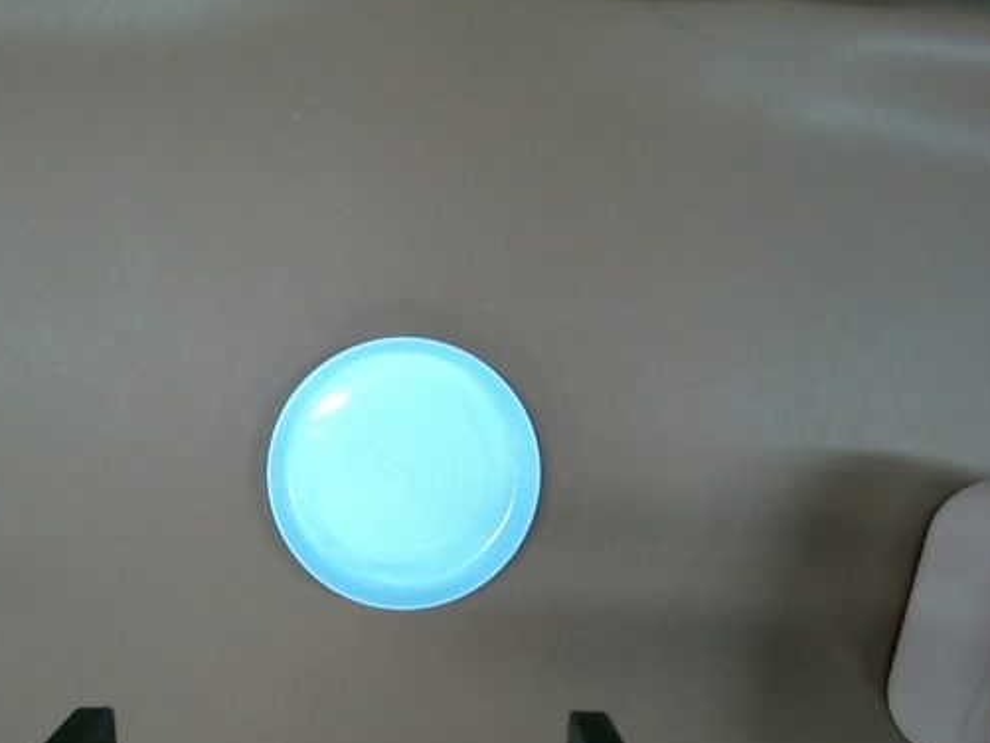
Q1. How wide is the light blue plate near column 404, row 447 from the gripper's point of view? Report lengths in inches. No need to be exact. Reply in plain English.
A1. The estimated width of the light blue plate near column 404, row 447 is 7 inches.

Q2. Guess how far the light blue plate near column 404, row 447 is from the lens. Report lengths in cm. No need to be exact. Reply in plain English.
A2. The estimated depth of the light blue plate near column 404, row 447 from the camera is 53 centimeters.

